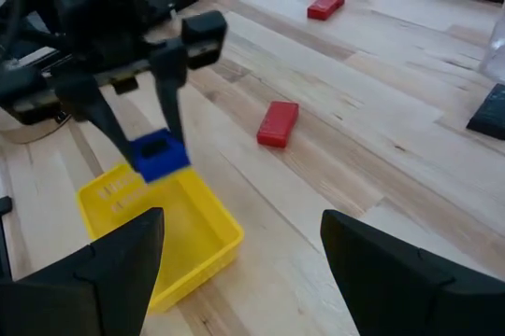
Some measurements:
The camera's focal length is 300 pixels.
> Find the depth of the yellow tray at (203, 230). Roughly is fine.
32 centimetres.
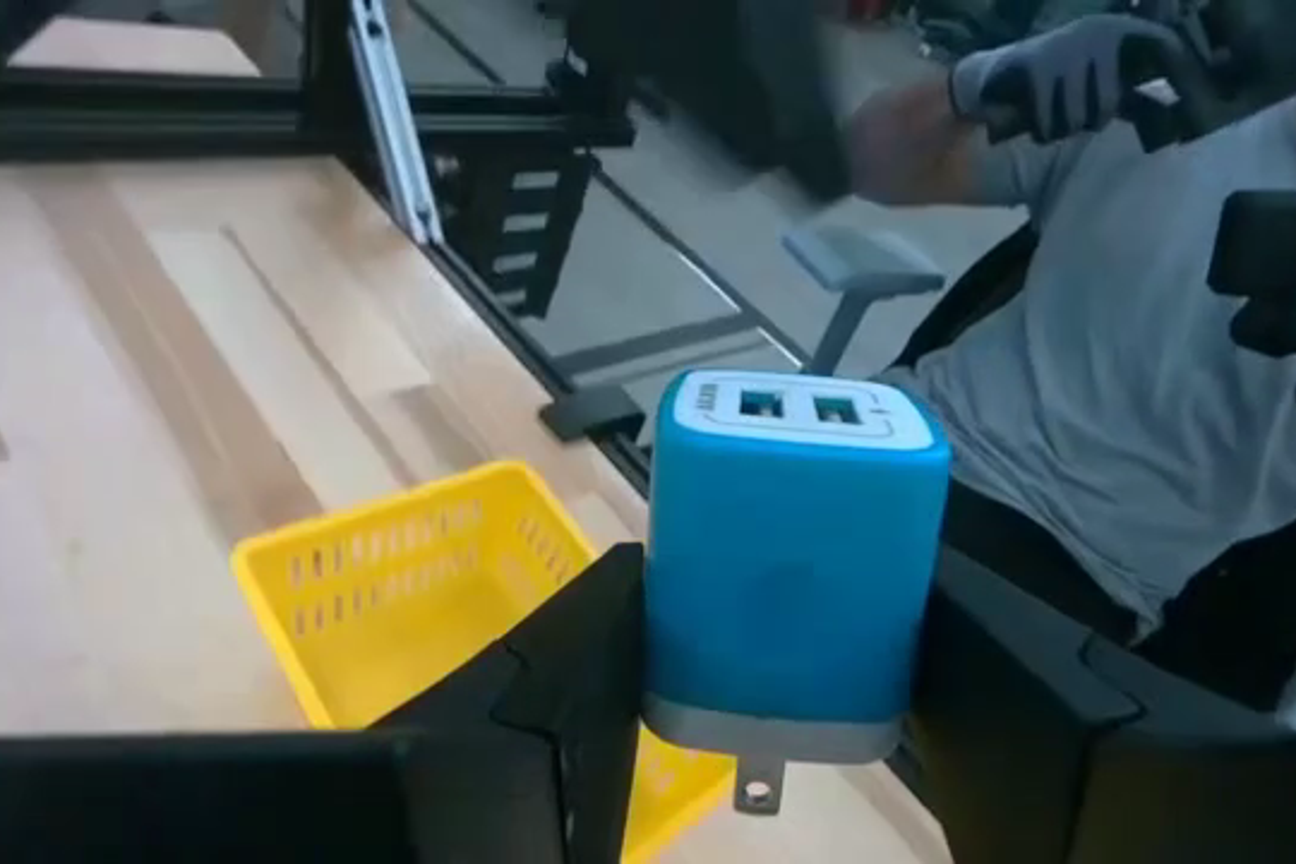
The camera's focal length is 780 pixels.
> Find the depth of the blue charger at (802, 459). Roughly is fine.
8 centimetres.
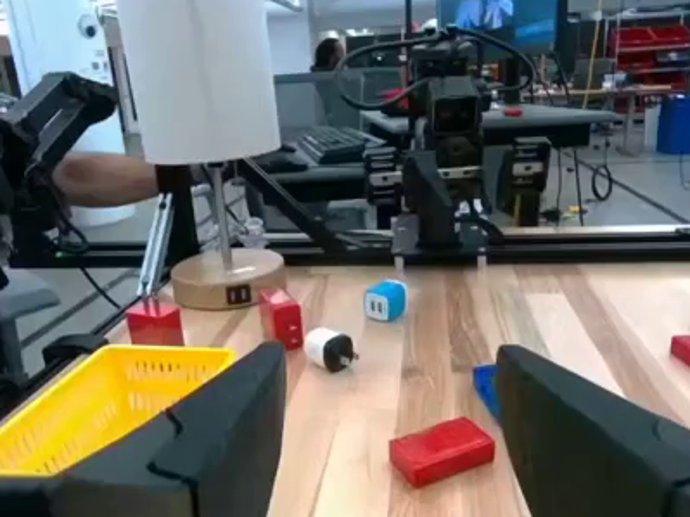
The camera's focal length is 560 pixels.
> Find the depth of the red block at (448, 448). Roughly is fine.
37 centimetres.
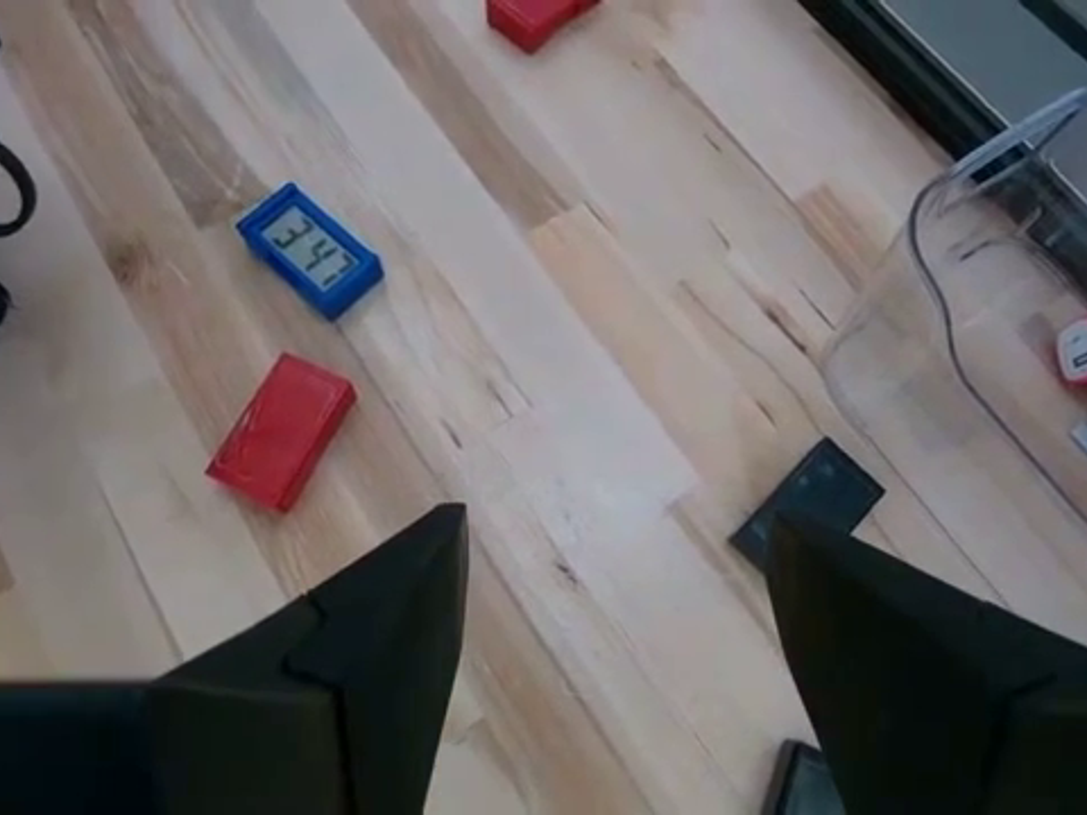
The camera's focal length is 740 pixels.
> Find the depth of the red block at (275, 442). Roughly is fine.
31 centimetres.
